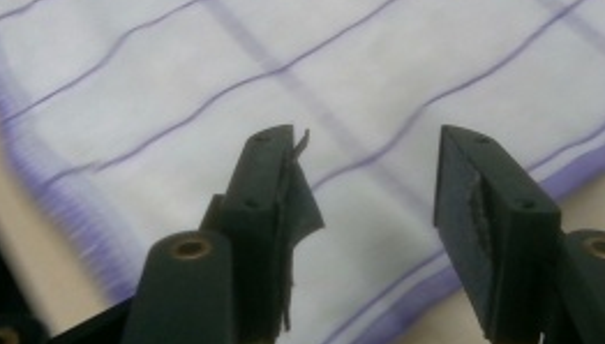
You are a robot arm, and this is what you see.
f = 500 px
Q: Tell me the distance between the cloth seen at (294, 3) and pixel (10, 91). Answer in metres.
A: ~0.107 m
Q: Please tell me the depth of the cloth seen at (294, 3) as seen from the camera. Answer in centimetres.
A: ~18.0 cm
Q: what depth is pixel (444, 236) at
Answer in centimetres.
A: ~9.9 cm
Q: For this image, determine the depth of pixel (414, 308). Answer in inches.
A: ~5.3 in
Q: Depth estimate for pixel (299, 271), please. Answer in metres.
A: ~0.143 m
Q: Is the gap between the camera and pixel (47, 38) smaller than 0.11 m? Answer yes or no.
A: No
